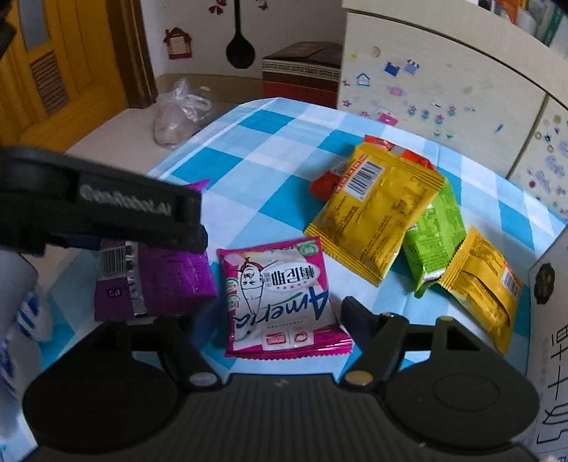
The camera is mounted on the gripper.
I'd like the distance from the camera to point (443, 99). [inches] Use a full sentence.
Point (443, 99) is at a depth of 10 inches.
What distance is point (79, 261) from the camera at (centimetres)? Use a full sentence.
The camera sees point (79, 261) at a depth of 18 centimetres.
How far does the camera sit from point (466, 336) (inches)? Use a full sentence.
The camera sees point (466, 336) at a depth of 3 inches.
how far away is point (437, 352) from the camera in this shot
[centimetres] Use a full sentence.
The distance between the lens and point (437, 352) is 6 centimetres.
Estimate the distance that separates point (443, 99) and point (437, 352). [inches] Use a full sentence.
From point (443, 99) to point (437, 352) it is 12 inches.
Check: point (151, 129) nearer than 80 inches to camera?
yes
